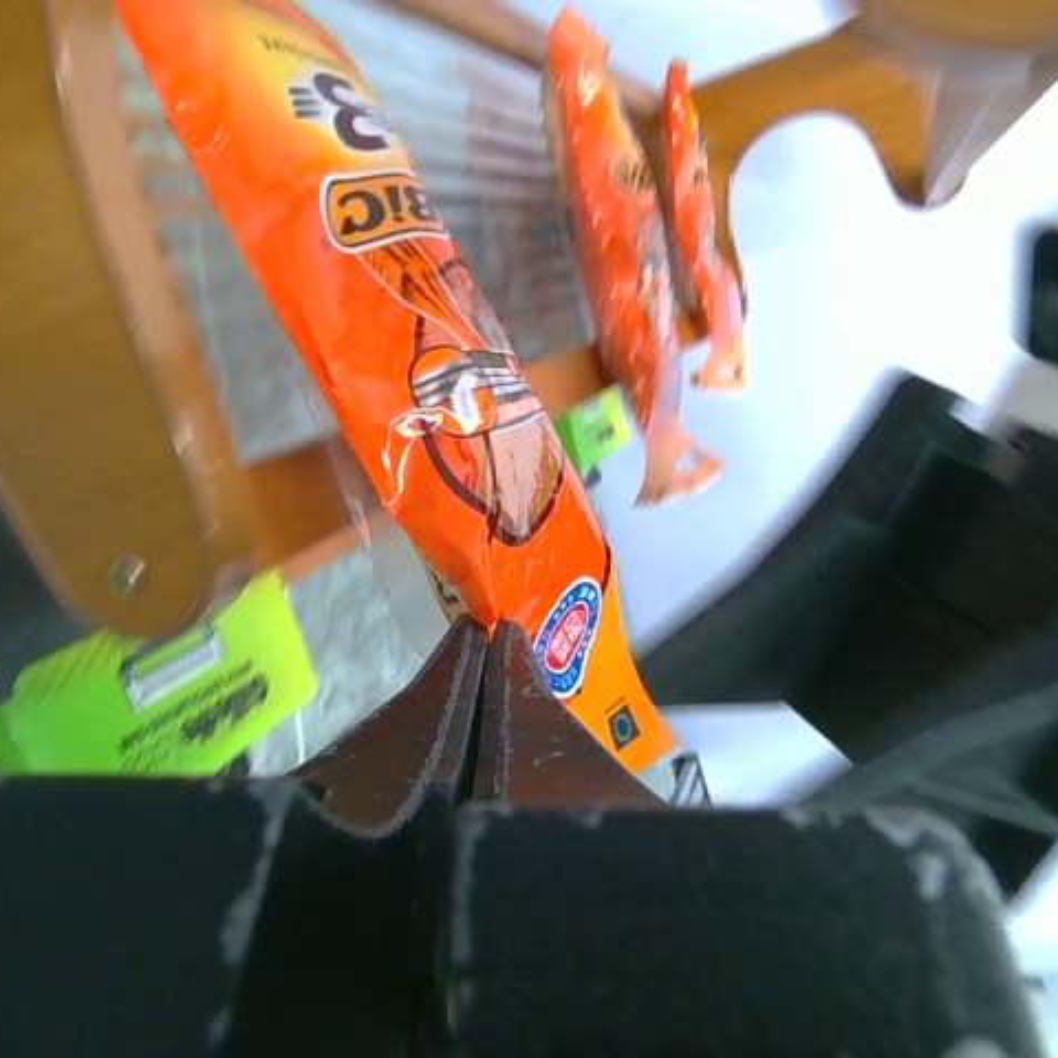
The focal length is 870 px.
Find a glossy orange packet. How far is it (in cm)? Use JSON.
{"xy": [710, 274], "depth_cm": 47.6}
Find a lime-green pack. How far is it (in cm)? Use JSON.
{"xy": [113, 704], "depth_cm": 21.5}
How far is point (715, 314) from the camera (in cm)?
47.9
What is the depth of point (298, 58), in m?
0.130
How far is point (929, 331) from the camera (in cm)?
65.5
